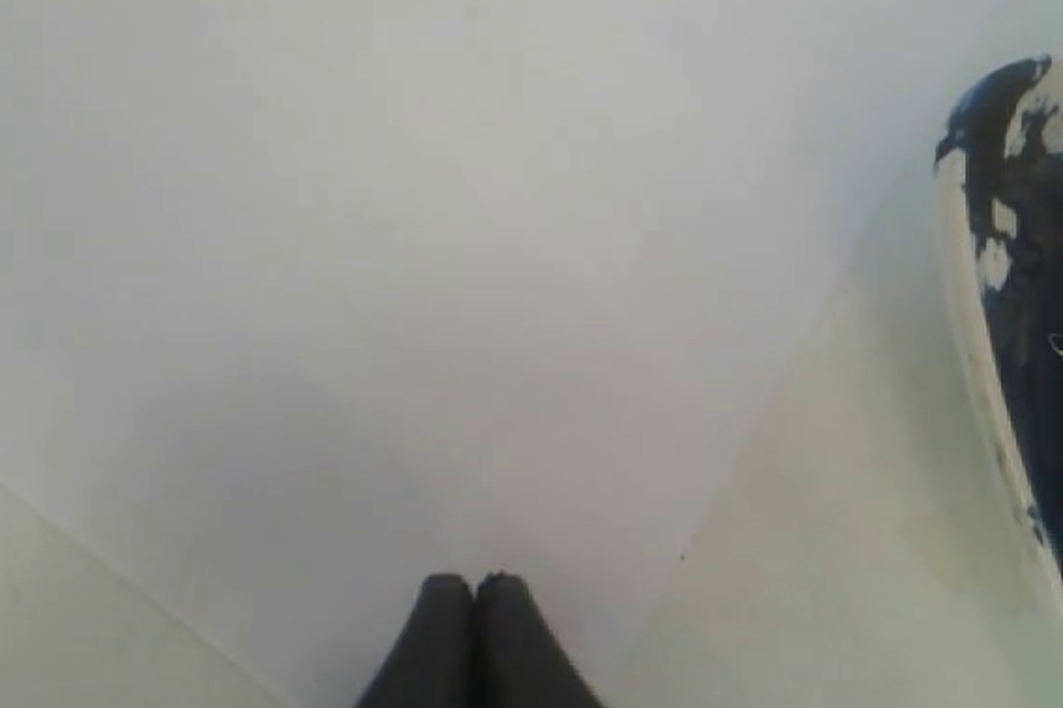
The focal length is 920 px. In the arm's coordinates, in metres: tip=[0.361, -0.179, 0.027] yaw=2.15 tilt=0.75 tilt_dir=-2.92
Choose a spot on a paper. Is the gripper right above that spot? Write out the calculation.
Paper: pixel (428, 272)
Where the gripper would land: (451, 649)
Offset right in the image ≈ -0.005 m
Offset up in the image ≈ 0.058 m
Image right, in the arm's axes = (cos(yaw), sin(yaw)) = (cos(2.15), sin(2.15)) = (-0.547, 0.837)
Image up, in the arm's axes = (-sin(yaw), cos(yaw)) = (-0.837, -0.547)
Move = offset right × image right + offset up × image up = -0.005 × (-0.547, 0.837) + 0.058 × (-0.837, -0.547) = (-0.046, -0.036) m
Goal = tip + move = (0.361, -0.179) + (-0.046, -0.036) = (0.315, -0.215) m
Length of the move = √((-0.046)² + (-0.036)²) = 0.058 m
Lined up (within 0.02 m)? 0.058 ≥ 0.02, so no
